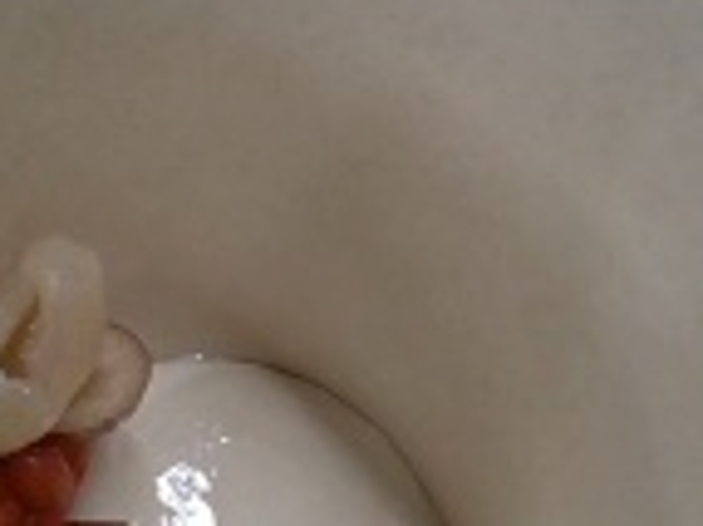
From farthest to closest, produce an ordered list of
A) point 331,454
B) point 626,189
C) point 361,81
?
point 331,454, point 361,81, point 626,189

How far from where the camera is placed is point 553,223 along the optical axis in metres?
0.12

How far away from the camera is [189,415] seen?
16.9cm

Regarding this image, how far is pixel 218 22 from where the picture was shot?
0.12 metres

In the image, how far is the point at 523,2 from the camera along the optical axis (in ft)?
0.34

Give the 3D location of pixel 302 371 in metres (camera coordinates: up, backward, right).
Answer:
(-0.017, -0.175, -0.009)

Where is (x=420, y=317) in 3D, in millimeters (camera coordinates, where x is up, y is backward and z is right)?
(-7, -154, 9)

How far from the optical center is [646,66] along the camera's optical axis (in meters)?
0.10

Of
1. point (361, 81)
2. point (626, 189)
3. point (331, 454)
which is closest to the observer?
point (626, 189)

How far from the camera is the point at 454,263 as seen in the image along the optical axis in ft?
0.46

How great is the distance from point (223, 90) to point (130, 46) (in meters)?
0.01

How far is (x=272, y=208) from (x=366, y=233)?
1.4 cm

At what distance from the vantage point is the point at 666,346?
10.2 cm

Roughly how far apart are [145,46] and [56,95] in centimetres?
1.2

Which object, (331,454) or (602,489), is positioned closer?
(602,489)

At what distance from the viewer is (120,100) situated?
130mm

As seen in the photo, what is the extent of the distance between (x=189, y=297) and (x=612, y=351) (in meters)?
0.07

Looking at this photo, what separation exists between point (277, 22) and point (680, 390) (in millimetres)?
57

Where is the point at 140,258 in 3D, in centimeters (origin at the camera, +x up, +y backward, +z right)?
(0.1, -15.9, -3.2)

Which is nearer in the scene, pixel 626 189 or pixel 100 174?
pixel 626 189

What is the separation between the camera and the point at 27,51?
11.3cm

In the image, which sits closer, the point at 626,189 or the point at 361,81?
the point at 626,189

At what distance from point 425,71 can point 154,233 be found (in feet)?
0.18
